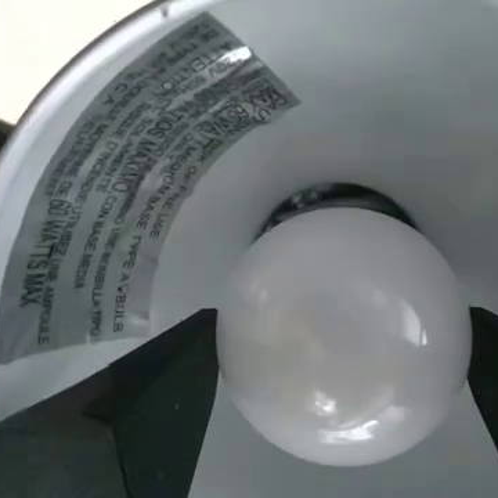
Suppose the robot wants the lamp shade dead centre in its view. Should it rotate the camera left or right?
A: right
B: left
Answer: B
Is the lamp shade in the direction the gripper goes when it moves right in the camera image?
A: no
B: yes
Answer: A
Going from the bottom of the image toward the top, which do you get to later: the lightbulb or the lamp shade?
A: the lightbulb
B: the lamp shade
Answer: B
